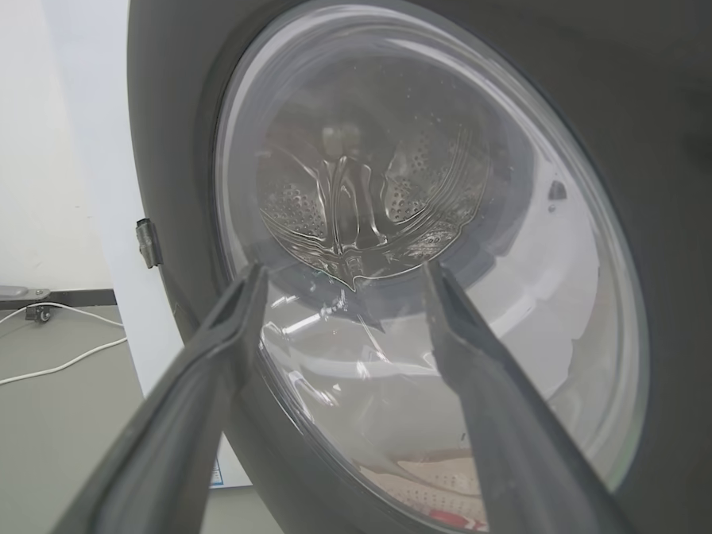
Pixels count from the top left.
Query: Guess how far the spot at pixel (105, 114) is from the lens. (in mm) Roughly is fine.
Result: 341
Query: What's the depth of the spot at pixel (110, 314) in this frame? (in mm) Roughly is fine.
Result: 1037
Query: Quick one: how much further out is the spot at pixel (31, 91) than the spot at pixel (119, 122)? (in mm) Roughly is fine.
Result: 467
Query: Could you estimate how far the spot at pixel (10, 298) is from the camera? (in mm) Roughly is fine.
Result: 1003
Query: Camera distance of the spot at pixel (57, 166)? (in mm) Roughly is fine.
Result: 893
Query: Quick check: how far is the spot at pixel (11, 121) from the spot at pixel (57, 166)? (in mm) Roughly is fine.
Result: 131
